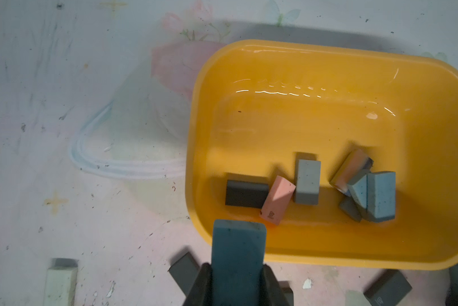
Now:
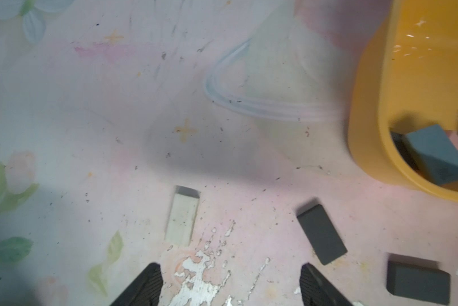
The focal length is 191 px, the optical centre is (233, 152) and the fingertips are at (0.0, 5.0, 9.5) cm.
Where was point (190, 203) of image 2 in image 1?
[64, 276]
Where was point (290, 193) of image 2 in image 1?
[164, 246]
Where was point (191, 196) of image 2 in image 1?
[66, 268]
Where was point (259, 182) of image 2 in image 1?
[134, 240]
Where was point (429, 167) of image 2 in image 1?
[259, 213]
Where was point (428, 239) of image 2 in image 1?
[280, 263]
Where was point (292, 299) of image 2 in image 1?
out of view
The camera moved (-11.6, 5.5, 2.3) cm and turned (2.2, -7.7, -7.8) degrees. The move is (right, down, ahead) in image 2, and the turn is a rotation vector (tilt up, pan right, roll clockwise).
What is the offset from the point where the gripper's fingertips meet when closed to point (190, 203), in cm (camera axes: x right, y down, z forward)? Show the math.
In image 1: (64, 276)
Lens distortion: small
Without the rotation = (64, 276) rotated by (-2.2, 7.7, 7.8) degrees = (88, 252)
Parallax in x = 88 − 190 = -102 px
Pixels from centre = 88 − 233 = -145 px
Depth = (focal length × move right − pixels from centre × move ahead) / parallax = (191 × (-11.6) − (-145) × 2.3) / (-102) = (-2215.6 − (-333.5)) / (-102) = -1882.1 / (-102) = 18.5 cm
Right of the camera ≈ -4.1 cm
Down from the camera ≈ 4.6 cm
Offset = (right, down, depth) − fingertips = (-4.1, 4.6, 18.5) − (0.0, 5.0, 9.5) = (-4.1, -0.4, 9.0) cm
Between the fingers? no
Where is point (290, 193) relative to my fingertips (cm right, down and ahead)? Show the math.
In image 1: (164, 246)
Lens distortion: small
Without the rotation = (164, 246) rotated by (-2.2, 7.7, 7.8) degrees = (179, 243)
Parallax in x = 179 − 290 = -111 px
Pixels from centre = 179 − 233 = -54 px
Depth = (focal length × move right − pixels from centre × move ahead) / parallax = (191 × (-11.6) − (-54) × 2.3) / (-111) = (-2215.6 − (-124.2)) / (-111) = -2091.4 / (-111) = 18.8 cm
Right of the camera ≈ 5.7 cm
Down from the camera ≈ 3.8 cm
Offset = (right, down, depth) − fingertips = (5.7, 3.8, 18.8) − (0.0, 5.0, 9.5) = (5.7, -1.2, 9.3) cm
Between the fingers? no
